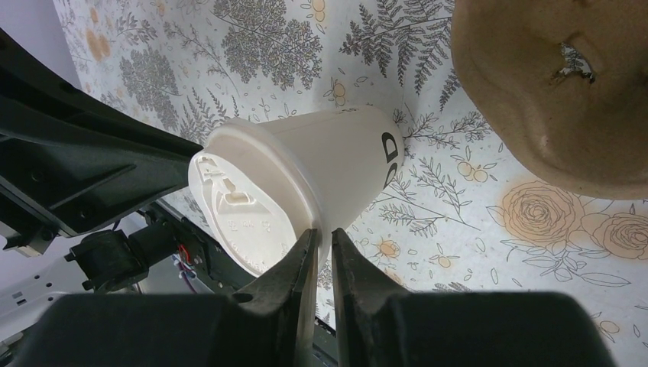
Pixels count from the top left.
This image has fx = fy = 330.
### In this picture, how far from the camera is the paper cup?
A) 0.414 metres
B) 0.143 metres
C) 0.706 metres
D) 0.243 metres
B

### Would the tool's pointing direction hit within 0.01 metres of the paper cup?
A) Yes
B) No
B

